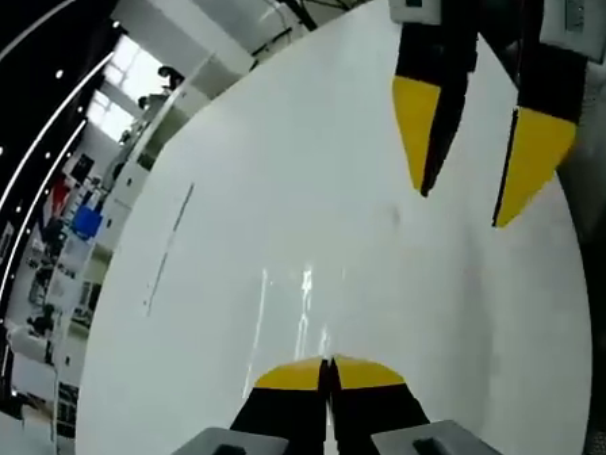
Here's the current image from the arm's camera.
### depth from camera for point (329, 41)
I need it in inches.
About 20.6 inches.

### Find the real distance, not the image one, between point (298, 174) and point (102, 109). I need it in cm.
roughly 710.3 centimeters

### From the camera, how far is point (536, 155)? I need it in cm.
I'd estimate 6.9 centimeters.

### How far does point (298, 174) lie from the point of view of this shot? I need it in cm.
The depth is 34.1 centimeters.

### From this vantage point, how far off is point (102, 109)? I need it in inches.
196.9 inches.

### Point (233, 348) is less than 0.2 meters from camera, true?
no

